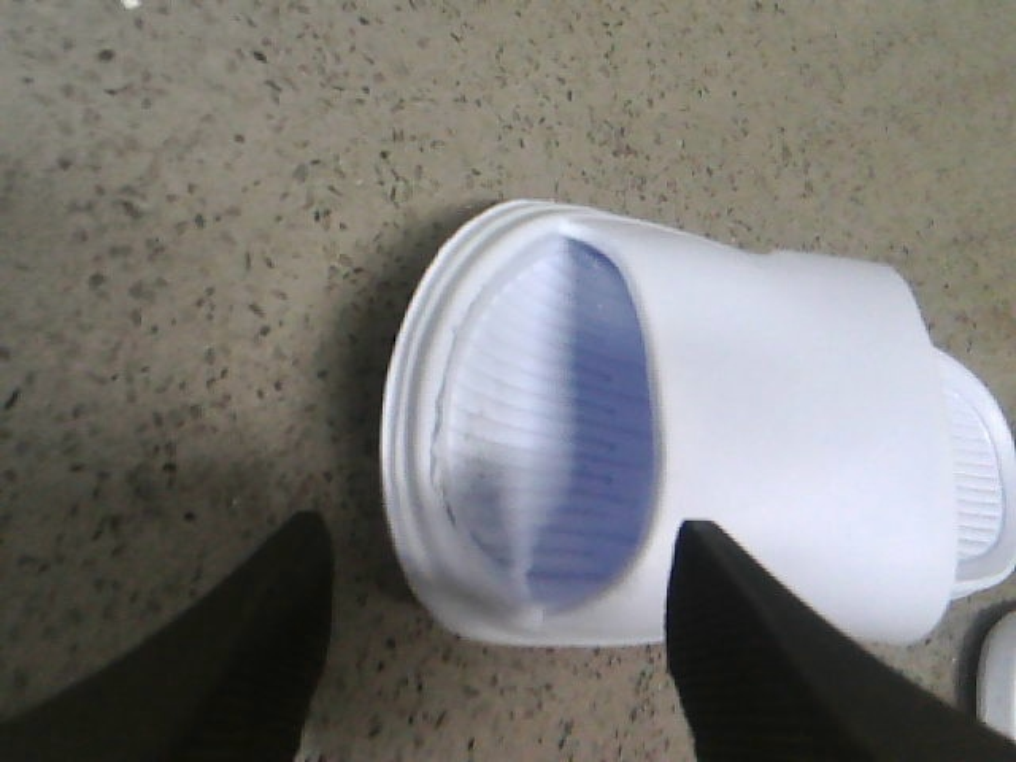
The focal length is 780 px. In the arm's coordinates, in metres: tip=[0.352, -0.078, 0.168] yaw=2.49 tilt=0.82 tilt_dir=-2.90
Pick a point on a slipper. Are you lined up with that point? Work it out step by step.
Slipper: at (608, 380)
Where the gripper would land if it went straight down: (428, 566)
Gap right in the image ≈ 0.040 m
Gap up in the image ≈ 0.038 m
Image right, in the arm's axes = (cos(yaw), sin(yaw)) = (cos(2.49), sin(2.49)) = (-0.795, 0.606)
Image up, in the arm's axes = (-sin(yaw), cos(yaw)) = (-0.606, -0.795)
Move = gap right * image right + gap up * image up = 0.040 * (-0.795, 0.606) + 0.038 * (-0.606, -0.795) = (-0.055, -0.006) m
Goal = tip + move = (0.352, -0.078) + (-0.055, -0.006) = (0.297, -0.084) m
Length of the move = sqrt((-0.055)^2 + (-0.006)^2) = 0.055 m
Lined up (within 0.02 m)? 0.055 >= 0.02, so no
